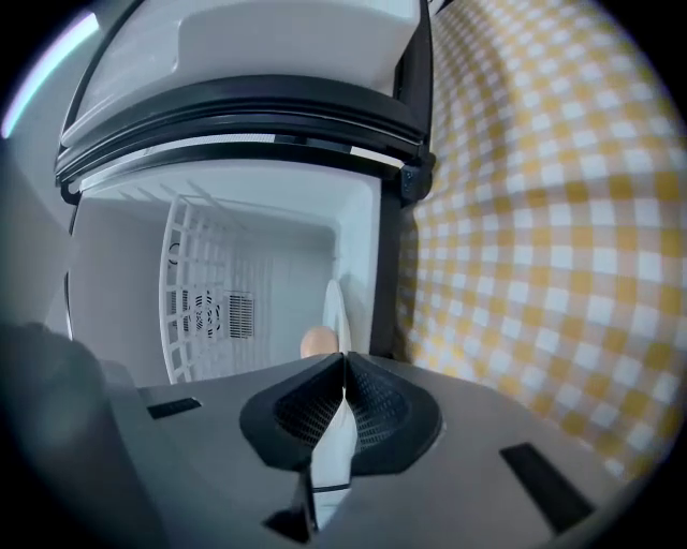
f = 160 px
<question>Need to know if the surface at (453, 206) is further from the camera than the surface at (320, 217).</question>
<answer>No.</answer>
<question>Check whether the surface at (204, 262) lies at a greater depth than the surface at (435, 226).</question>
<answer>Yes.</answer>
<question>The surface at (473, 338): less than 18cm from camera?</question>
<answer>Yes.</answer>
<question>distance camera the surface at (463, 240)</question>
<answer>Roughly 9.8cm from the viewpoint.</answer>
